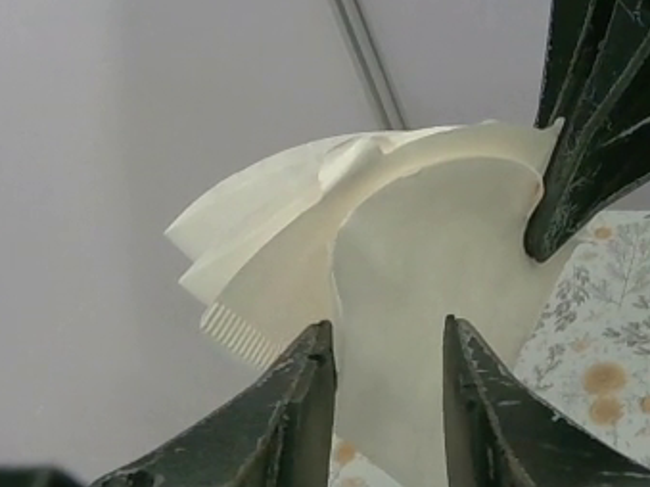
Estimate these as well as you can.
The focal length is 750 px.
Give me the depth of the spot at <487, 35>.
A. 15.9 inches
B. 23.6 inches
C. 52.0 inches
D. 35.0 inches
D
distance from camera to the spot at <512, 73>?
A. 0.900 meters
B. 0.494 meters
A
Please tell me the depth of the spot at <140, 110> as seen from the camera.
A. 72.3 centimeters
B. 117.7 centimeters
A
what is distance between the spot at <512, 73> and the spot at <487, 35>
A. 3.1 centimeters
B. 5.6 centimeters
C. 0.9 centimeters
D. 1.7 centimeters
B
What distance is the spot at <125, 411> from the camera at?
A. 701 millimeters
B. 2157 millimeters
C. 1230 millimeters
A
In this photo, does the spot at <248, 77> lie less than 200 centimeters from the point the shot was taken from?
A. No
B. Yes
B
